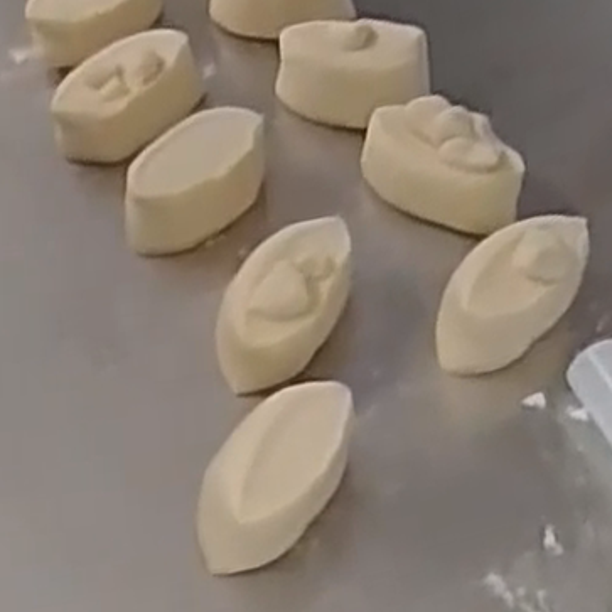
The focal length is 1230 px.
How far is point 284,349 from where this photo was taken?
17.09 inches

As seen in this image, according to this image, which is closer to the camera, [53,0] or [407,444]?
[407,444]

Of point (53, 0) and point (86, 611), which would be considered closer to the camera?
point (86, 611)

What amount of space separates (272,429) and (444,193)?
5.35 inches

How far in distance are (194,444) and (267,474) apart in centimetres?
5.7

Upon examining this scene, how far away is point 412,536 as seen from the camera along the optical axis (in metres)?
0.418

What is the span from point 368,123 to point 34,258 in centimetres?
15.0

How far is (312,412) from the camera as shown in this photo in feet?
1.328

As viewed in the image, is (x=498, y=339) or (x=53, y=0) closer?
(x=498, y=339)

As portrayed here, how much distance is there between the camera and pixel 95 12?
0.540m

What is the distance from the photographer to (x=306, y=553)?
1.372ft

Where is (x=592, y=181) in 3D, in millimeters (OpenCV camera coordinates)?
(118, -52, 506)

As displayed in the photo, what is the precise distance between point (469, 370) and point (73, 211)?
181 millimetres

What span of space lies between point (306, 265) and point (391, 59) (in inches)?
4.77

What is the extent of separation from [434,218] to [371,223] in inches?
1.26

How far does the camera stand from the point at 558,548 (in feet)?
1.360

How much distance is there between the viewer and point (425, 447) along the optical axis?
0.442 meters

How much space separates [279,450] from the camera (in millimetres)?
395

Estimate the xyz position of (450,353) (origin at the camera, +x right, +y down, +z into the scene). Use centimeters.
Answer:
(5.3, 1.7, 45.5)

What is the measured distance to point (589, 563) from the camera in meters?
0.413

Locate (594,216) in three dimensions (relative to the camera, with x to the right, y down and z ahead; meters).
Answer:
(0.116, -0.036, 0.496)
